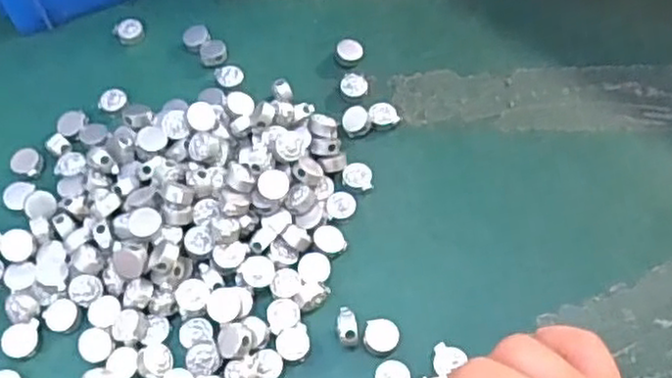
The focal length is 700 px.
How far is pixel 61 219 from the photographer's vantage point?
12.16 inches

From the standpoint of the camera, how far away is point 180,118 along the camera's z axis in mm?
327

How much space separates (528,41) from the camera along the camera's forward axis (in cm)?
37.9

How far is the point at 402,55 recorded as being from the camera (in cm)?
37.2

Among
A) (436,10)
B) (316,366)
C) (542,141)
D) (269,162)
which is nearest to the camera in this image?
(316,366)

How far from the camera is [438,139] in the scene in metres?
0.343

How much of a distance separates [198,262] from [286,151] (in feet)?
0.205

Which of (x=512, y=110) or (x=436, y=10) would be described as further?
(x=436, y=10)

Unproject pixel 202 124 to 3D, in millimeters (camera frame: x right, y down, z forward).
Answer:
(-62, -30, 323)

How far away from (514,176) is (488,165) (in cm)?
1.4

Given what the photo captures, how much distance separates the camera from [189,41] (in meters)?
0.371

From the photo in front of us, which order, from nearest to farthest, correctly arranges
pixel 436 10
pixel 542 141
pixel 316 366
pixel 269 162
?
pixel 316 366
pixel 269 162
pixel 542 141
pixel 436 10

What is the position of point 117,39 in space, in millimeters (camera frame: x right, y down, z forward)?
(-119, -81, 380)

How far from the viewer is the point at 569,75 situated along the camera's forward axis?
14.33 inches

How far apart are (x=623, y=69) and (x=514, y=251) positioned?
126mm

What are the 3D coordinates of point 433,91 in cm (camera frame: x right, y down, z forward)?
(5.0, -5.0, 35.9)

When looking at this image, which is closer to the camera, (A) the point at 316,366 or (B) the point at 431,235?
(A) the point at 316,366

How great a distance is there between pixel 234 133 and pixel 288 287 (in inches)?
3.11

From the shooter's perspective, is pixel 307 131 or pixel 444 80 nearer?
pixel 307 131

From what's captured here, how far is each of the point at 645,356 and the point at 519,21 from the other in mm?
193

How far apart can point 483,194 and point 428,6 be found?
0.410 ft

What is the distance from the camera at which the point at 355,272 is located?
0.998 feet

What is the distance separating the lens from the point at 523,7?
0.393m
